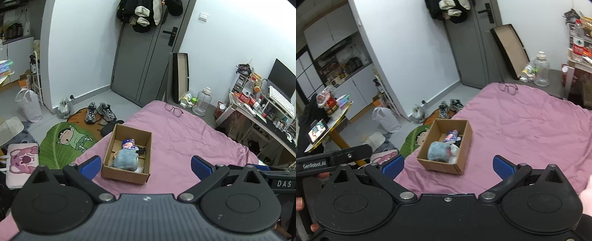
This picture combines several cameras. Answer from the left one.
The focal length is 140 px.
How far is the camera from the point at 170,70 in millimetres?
986

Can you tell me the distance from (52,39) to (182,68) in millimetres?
1205

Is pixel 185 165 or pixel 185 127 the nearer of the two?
pixel 185 165

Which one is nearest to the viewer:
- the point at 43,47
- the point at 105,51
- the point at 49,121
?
the point at 43,47

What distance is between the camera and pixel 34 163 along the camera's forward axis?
704 mm

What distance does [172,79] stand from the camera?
1045mm

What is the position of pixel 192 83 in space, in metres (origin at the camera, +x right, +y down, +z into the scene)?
(0.474, -0.410, 1.330)

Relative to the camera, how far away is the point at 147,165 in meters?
0.499

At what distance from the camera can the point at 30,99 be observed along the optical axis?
90.1 centimetres

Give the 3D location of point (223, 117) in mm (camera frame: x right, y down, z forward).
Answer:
(597, -49, 955)

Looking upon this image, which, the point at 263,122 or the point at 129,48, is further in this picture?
the point at 129,48

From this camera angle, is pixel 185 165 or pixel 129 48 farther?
pixel 129 48

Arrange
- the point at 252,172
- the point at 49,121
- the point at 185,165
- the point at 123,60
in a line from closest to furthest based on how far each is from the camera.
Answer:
the point at 252,172, the point at 185,165, the point at 49,121, the point at 123,60

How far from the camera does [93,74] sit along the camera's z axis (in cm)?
148.9

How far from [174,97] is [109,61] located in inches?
40.53

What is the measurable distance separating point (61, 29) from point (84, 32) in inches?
10.97

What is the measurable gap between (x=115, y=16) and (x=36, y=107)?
51.02 inches

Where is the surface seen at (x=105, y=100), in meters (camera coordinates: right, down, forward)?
(-0.524, -0.303, 1.699)

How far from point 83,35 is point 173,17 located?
2.980ft

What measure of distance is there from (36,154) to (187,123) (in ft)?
3.676

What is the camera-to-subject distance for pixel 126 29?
137.8 cm

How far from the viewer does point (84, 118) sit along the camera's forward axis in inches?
52.33

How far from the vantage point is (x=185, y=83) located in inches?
49.51
